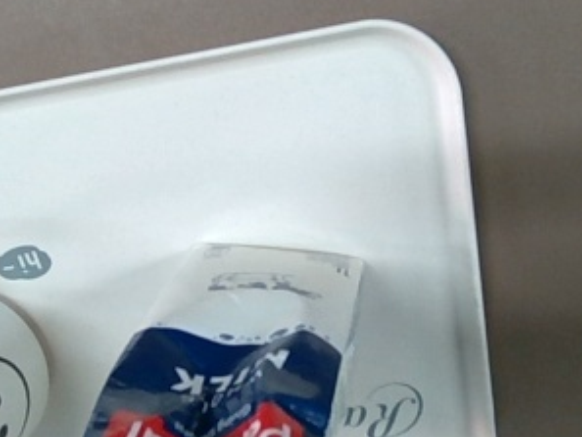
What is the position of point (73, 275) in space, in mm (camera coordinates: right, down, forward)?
(-100, 26, 343)

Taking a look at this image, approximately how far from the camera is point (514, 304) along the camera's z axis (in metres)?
0.33

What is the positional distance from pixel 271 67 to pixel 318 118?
28 millimetres

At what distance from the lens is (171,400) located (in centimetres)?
19.4

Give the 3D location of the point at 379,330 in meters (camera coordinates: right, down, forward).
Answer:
(0.038, 0.049, 0.335)

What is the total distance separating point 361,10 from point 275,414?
0.613 feet

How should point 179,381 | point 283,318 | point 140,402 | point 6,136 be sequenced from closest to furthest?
point 140,402 → point 179,381 → point 283,318 → point 6,136

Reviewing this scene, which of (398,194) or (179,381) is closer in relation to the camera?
(179,381)

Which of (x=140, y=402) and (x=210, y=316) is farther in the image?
(x=210, y=316)

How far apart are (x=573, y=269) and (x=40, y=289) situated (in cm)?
23.5

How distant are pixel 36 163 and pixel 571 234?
23.1 centimetres

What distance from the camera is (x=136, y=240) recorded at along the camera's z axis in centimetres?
33.6

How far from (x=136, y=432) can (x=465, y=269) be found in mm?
187

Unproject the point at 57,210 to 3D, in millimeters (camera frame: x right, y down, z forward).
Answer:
(-105, -3, 336)

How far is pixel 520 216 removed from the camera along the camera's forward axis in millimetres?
320

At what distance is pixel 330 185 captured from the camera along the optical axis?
1.056 feet

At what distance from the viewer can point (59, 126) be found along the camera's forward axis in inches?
12.87

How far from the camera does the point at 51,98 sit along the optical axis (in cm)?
32.5

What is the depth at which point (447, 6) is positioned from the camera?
1.000 feet

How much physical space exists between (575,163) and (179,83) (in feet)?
0.54

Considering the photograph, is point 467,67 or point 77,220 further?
point 77,220

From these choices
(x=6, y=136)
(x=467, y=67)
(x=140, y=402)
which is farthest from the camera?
(x=6, y=136)

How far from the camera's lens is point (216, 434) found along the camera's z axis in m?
0.18
